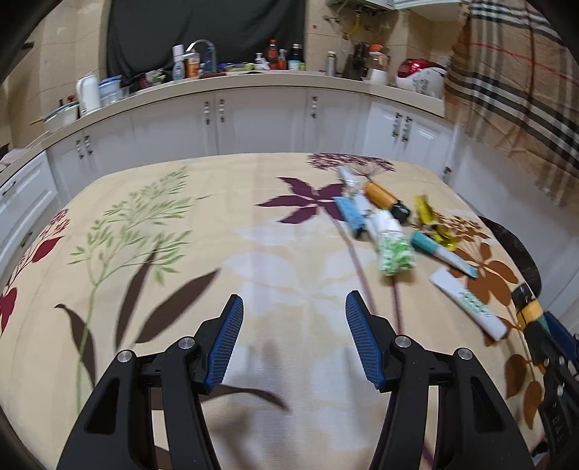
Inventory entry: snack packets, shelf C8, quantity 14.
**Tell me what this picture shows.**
It shows a kitchen with a flower-patterned table holding a group of small, colorful packets and tubes, seen from above black gripper fingers.

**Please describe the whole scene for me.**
A cream table surface with brown, green and dark red plant patterns fills most of the view, with small packets and tubes gathered toward its right side. Behind it, a curved counter with white cabinets holds bottles, a faucet and other kitchen items. A plaid curtain hangs at the upper right, and black gripper fingers reach in from the bottom.

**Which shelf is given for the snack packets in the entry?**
The snack packets are listed on shelf C8.

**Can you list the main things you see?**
I see a table with a floral covering, a scatter of small packets and tubes, white cabinets, a counter with bottles and a faucet, a plaid curtain, and black gripper fingers.

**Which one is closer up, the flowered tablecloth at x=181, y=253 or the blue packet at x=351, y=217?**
the flowered tablecloth

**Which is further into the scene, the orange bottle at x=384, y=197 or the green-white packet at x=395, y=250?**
the orange bottle

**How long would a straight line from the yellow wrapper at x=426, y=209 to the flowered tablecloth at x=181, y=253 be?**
274 millimetres

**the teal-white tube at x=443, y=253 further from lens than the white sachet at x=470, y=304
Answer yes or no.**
yes

